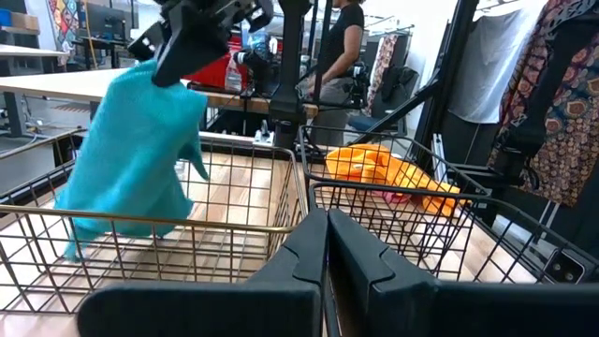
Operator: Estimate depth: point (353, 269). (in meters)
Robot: 0.073
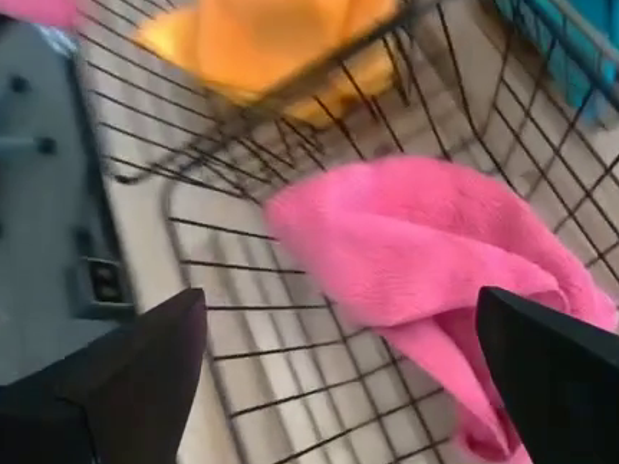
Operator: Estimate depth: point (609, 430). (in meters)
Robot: 0.068
